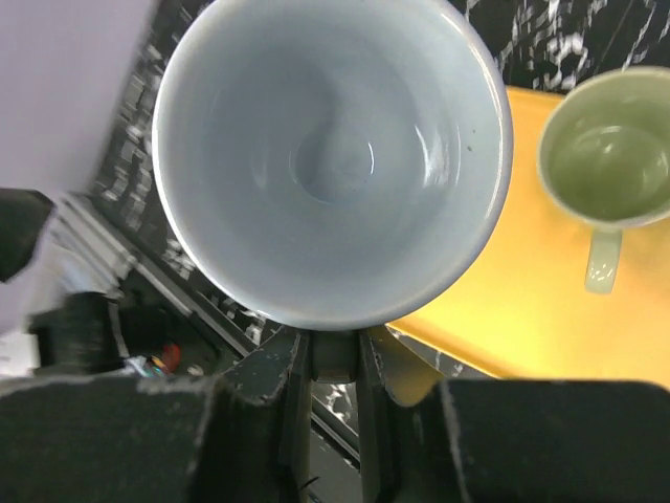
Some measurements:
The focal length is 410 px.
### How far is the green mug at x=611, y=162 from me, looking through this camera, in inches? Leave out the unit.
11.7

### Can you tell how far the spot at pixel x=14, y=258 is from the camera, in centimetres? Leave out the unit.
21.7

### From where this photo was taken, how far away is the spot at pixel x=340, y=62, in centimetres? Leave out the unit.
11.3

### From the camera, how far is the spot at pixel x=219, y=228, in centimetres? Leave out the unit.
10.9

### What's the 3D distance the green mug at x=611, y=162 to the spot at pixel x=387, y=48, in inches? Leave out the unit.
10.6

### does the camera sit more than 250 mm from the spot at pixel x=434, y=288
no

